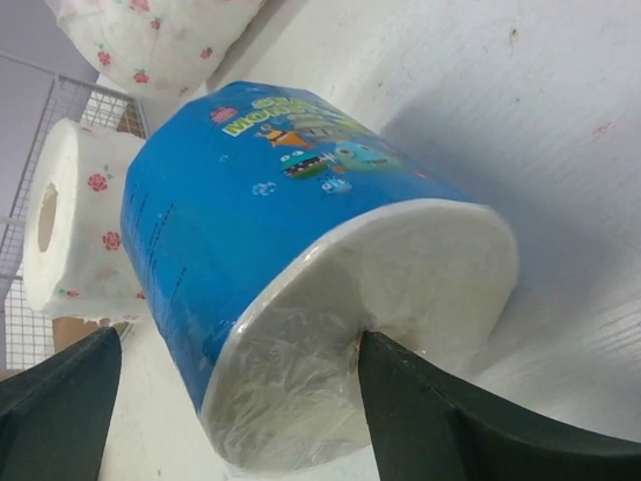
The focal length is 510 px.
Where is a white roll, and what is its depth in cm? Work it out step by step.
Position in the image: (80, 278)
Opposite edges: (84, 126), (84, 318)
Size in pixels = 318 - 126 = 192 px
Physical size ≈ 9.9 cm
Depth = focal length × physical size / size in pixels = 510 × 9.9 / 192 = 26.3 cm
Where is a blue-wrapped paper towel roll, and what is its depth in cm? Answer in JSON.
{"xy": [301, 242], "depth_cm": 11.7}
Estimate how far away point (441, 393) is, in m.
0.094
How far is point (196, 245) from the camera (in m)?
0.140
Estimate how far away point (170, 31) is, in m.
0.298
